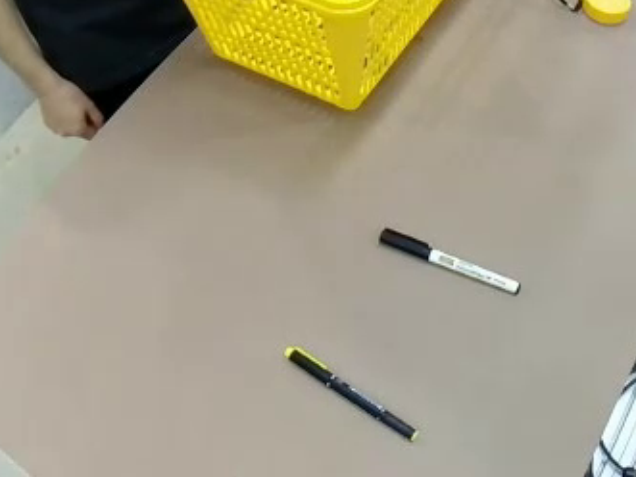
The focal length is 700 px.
Q: Tell me the distance from the viewpoint to the spot at (x=47, y=377). Measure in centimeters. Reply in plain English.
A: I'd estimate 61.7 cm.
Q: Tell me the distance from the camera to the spot at (x=610, y=39). Measure in centimeters. Reply in plain English.
A: Maybe 75.0 cm.
Q: between the spot at (x=627, y=220) and the spot at (x=425, y=64) which is further from camera
Reply in plain English.
A: I think the spot at (x=425, y=64).
Q: what is distance of the spot at (x=508, y=262) to the camera
Measure in centimeters. Reply in plain English.
A: 62.6 cm, roughly.
Q: From this vantage point, how far off is the spot at (x=302, y=274) (centimeters)? Reply in plain English.
A: Looks like 64.0 cm.
Q: What's the depth of the spot at (x=177, y=174) in this frame (centimeters)? Reply in plain English.
A: The spot at (x=177, y=174) sits about 70.8 cm away.
